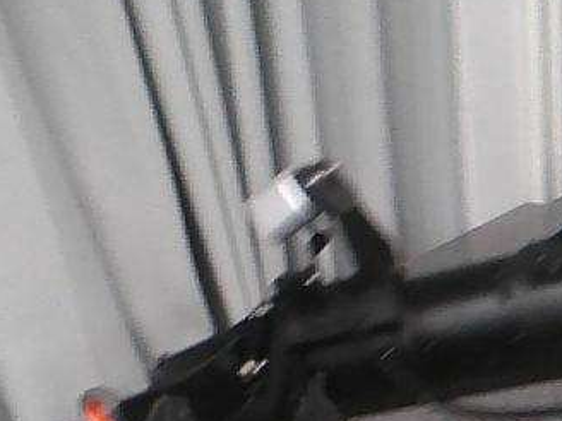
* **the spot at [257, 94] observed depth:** 81.9 cm
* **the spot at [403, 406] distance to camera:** 33.8 cm
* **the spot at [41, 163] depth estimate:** 67.4 cm
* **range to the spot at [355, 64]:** 90.7 cm
